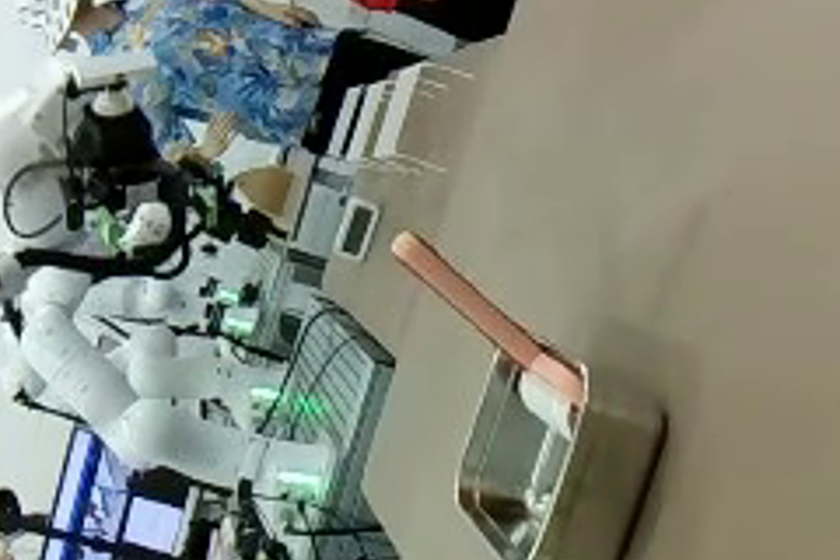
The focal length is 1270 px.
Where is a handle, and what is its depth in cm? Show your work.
Position in the image: (411, 250)
Edges: (396, 237), (583, 401)
Size in pixels = √((583 − 396)² + (401 − 237)²) = 249 px
Actual size ≈ 14.6 cm
Distance = focal length × actual size ÷ size in pixels = 1270 × 14.6 ÷ 249 = 74.5 cm
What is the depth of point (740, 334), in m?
0.656
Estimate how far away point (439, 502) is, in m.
1.054
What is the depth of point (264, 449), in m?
2.278
